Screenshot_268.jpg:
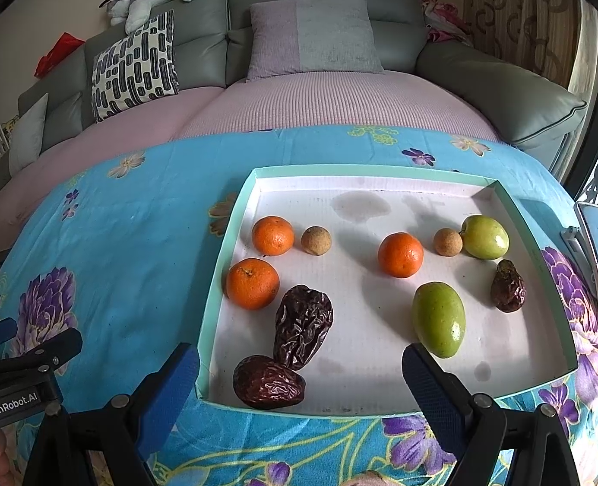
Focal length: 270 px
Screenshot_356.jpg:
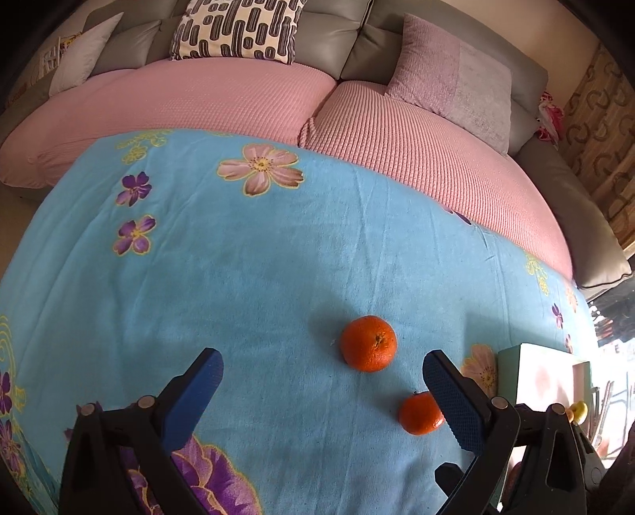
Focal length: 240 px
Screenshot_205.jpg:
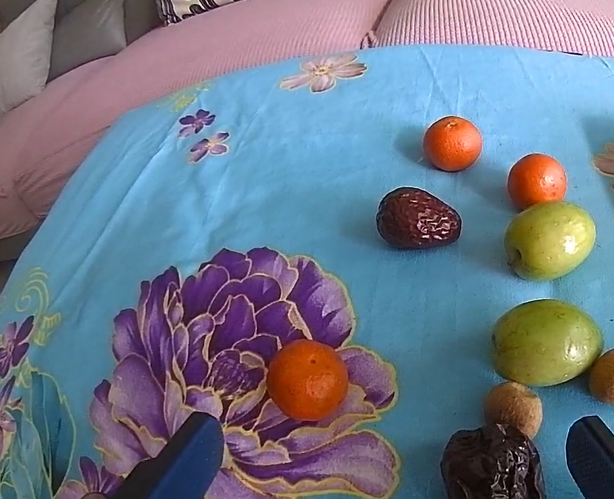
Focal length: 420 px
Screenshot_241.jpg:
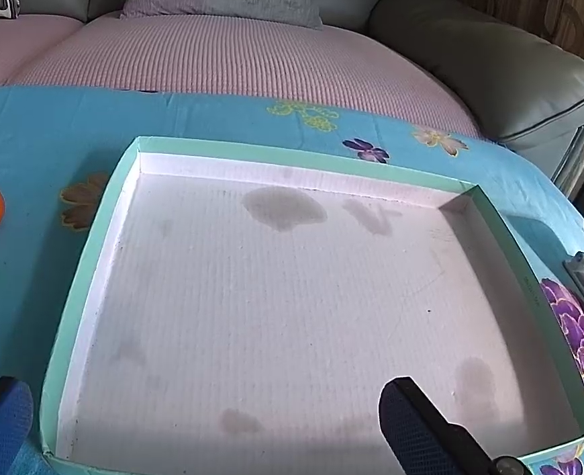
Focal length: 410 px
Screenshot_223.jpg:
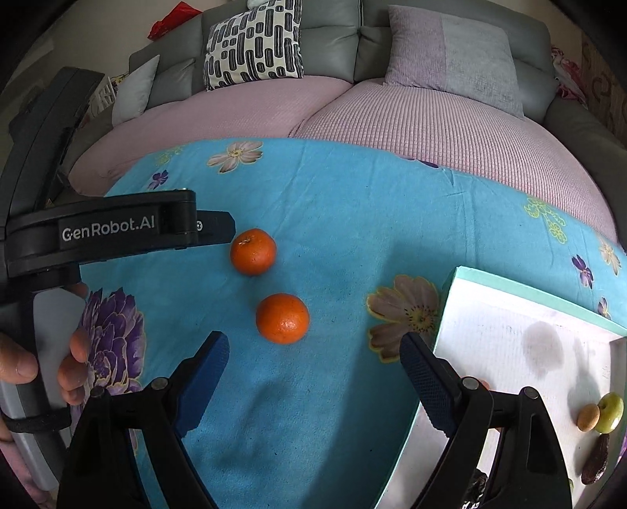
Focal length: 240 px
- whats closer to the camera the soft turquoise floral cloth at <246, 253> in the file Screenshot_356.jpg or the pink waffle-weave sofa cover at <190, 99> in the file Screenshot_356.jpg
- Of the soft turquoise floral cloth at <246, 253> in the file Screenshot_356.jpg and the pink waffle-weave sofa cover at <190, 99> in the file Screenshot_356.jpg, the shallower in depth is the soft turquoise floral cloth.
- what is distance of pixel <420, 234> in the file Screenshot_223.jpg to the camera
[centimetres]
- Relative to the camera, pixel <420, 234> in the file Screenshot_223.jpg sits at a depth of 19.8 centimeters.
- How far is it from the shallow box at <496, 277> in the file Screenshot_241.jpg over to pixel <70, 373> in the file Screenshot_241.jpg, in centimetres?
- Measured in 3D, the distance from the shallow box at <496, 277> in the file Screenshot_241.jpg to pixel <70, 373> in the file Screenshot_241.jpg is 29.5 centimeters.
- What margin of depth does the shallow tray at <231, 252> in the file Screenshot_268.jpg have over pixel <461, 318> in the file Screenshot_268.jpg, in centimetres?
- The shallow tray at <231, 252> in the file Screenshot_268.jpg is farther from the camera than pixel <461, 318> in the file Screenshot_268.jpg by 7.1 centimeters.
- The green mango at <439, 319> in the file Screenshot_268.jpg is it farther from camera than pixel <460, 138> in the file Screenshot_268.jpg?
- nope
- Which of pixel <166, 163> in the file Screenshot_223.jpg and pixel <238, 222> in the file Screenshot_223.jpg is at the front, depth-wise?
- Between pixel <166, 163> in the file Screenshot_223.jpg and pixel <238, 222> in the file Screenshot_223.jpg, the one more in the foreground is pixel <238, 222> in the file Screenshot_223.jpg.
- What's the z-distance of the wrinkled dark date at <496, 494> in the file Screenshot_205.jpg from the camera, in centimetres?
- The wrinkled dark date at <496, 494> in the file Screenshot_205.jpg has a depth from the camera of 10.3 centimeters.
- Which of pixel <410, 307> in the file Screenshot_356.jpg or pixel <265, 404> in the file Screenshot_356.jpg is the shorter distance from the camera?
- Between pixel <410, 307> in the file Screenshot_356.jpg and pixel <265, 404> in the file Screenshot_356.jpg, the one more in the foreground is pixel <265, 404> in the file Screenshot_356.jpg.
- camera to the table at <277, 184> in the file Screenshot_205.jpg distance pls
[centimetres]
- The camera depth at the table at <277, 184> in the file Screenshot_205.jpg is 26.7 centimeters.
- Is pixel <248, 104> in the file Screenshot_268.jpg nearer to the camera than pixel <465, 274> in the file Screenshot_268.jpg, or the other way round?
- Of pixel <465, 274> in the file Screenshot_268.jpg and pixel <248, 104> in the file Screenshot_268.jpg, the camera is closer to pixel <465, 274> in the file Screenshot_268.jpg.
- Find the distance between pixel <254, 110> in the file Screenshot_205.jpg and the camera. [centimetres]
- Seen from the camera, pixel <254, 110> in the file Screenshot_205.jpg lies at a depth of 34.3 centimeters.
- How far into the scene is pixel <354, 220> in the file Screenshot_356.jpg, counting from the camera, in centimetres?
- Pixel <354, 220> in the file Screenshot_356.jpg has a depth from the camera of 22.3 centimeters.
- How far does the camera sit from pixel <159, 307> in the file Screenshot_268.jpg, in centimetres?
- Measured from the camera, pixel <159, 307> in the file Screenshot_268.jpg is 20.5 centimeters away.
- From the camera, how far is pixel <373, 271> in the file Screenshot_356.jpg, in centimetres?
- Pixel <373, 271> in the file Screenshot_356.jpg lies at roughly 20.3 centimeters from the camera.
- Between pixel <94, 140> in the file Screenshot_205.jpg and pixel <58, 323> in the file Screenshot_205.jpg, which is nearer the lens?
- In the comparison between pixel <58, 323> in the file Screenshot_205.jpg and pixel <94, 140> in the file Screenshot_205.jpg, the closer to the camera is pixel <58, 323> in the file Screenshot_205.jpg.
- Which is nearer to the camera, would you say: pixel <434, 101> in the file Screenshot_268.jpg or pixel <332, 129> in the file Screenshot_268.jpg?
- Pixel <434, 101> in the file Screenshot_268.jpg and pixel <332, 129> in the file Screenshot_268.jpg differ in depth, and the closer of them is pixel <332, 129> in the file Screenshot_268.jpg.
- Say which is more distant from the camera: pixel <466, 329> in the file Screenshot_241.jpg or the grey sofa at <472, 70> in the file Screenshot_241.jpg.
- Given pixel <466, 329> in the file Screenshot_241.jpg and the grey sofa at <472, 70> in the file Screenshot_241.jpg, the farther one from the lens is the grey sofa at <472, 70> in the file Screenshot_241.jpg.
